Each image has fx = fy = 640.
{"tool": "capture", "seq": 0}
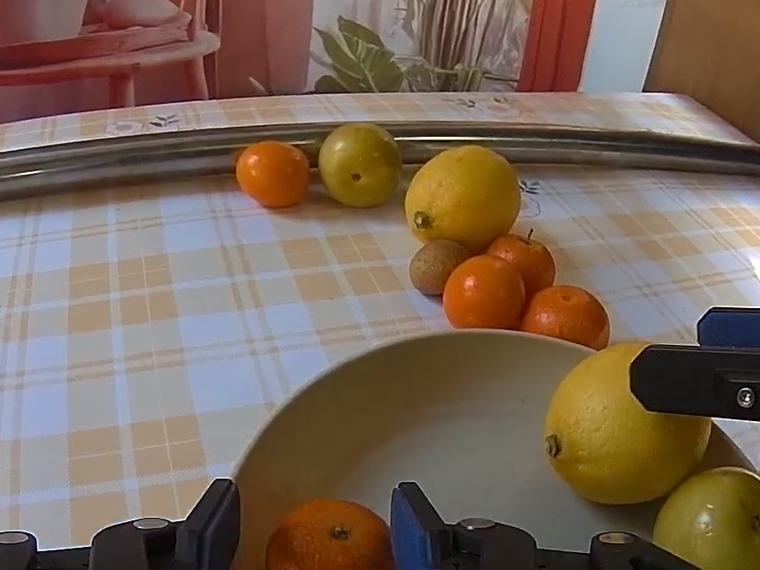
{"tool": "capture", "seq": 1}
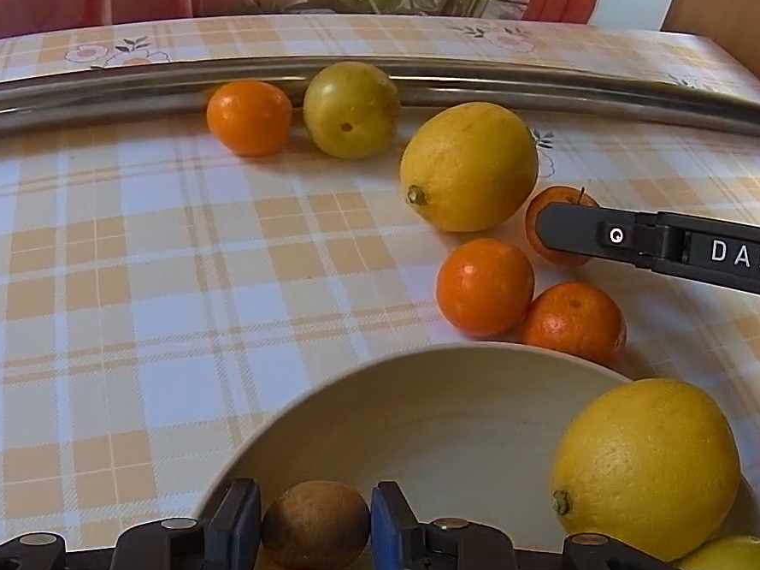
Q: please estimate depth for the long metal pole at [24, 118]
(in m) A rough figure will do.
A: 0.28 meters.
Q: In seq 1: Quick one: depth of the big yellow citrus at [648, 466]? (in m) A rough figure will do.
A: 0.15 meters.
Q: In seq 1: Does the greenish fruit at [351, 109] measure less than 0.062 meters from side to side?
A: Yes.
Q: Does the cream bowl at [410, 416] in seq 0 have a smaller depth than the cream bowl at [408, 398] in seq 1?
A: No.
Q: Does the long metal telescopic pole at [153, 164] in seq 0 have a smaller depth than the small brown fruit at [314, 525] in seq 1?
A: No.
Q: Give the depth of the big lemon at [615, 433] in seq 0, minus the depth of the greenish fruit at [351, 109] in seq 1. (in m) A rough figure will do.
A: -0.09 meters.
